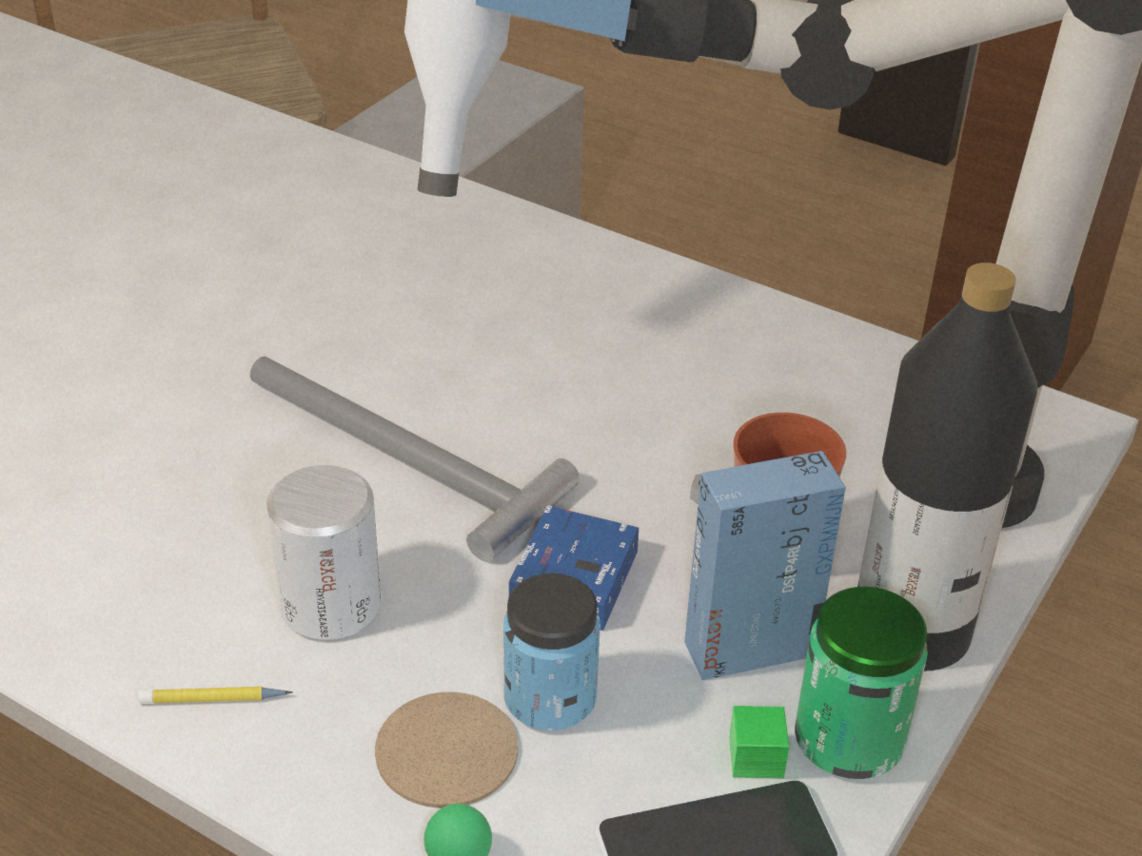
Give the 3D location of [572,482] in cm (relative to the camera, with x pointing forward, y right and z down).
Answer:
(127.9, 0.1, 4.3)

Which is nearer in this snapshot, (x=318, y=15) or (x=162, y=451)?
(x=162, y=451)

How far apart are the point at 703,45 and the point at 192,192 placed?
0.649 m

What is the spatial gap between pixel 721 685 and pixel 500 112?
2.021 meters

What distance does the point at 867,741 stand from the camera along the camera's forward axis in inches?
41.21

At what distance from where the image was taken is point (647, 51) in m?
1.177

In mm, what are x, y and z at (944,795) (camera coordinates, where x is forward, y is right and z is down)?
(2214, 513, 506)

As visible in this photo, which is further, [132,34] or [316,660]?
[132,34]

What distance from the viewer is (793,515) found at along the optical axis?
106.1cm

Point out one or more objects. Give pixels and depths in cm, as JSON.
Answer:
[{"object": "jar", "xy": [551, 651], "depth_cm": 105.3}]

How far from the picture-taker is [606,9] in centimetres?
114.3

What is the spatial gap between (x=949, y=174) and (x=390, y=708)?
267.8cm

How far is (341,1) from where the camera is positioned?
13.465ft

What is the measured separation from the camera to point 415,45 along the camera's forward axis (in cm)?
117.2

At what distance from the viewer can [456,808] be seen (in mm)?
1002

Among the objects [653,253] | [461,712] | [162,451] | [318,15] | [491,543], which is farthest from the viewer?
[318,15]

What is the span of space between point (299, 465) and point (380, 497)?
79mm

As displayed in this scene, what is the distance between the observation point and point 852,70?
1.199m
